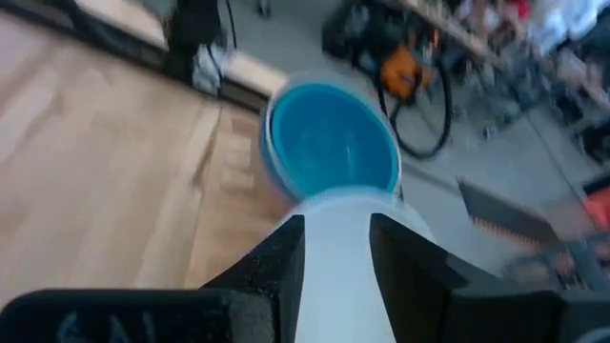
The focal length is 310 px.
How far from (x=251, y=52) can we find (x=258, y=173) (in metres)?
2.170

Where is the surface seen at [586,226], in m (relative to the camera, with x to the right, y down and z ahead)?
(3.302, 0.624, 3.590)

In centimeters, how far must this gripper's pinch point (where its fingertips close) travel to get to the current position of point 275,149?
18.4

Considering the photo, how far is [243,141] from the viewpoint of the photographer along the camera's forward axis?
38.7 cm

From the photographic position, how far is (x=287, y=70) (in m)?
2.366

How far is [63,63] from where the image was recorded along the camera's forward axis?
19.74 inches

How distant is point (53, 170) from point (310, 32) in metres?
2.821

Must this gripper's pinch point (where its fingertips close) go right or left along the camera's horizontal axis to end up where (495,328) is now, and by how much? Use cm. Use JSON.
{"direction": "right", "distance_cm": 1.7}

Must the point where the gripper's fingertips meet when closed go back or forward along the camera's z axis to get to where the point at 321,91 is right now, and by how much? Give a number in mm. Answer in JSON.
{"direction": "forward", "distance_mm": 231}

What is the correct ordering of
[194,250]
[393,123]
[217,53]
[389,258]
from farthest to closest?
1. [393,123]
2. [217,53]
3. [194,250]
4. [389,258]

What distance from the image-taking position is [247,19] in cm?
247.5

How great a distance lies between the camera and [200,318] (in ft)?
0.115

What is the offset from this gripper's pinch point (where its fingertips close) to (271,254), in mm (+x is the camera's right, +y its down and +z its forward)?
(-19, 1, -37)

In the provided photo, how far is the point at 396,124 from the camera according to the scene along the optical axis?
2.684 metres

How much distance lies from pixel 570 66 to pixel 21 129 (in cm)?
378.1

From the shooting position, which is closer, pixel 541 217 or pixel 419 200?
pixel 419 200

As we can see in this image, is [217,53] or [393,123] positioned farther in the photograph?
[393,123]

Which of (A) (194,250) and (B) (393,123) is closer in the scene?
(A) (194,250)

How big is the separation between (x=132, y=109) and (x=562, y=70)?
358.8 centimetres

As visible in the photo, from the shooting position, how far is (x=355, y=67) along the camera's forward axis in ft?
9.635

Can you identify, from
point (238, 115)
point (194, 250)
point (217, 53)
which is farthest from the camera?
point (217, 53)

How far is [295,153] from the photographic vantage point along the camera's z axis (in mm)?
341

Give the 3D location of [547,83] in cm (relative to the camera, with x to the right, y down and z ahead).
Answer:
(267.1, -100.0, 337.5)

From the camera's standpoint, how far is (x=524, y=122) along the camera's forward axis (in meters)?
4.621

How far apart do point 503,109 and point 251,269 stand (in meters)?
4.206

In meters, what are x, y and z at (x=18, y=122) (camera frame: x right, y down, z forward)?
(-0.399, -0.071, 0.422)

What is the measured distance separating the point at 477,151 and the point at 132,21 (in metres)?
3.377
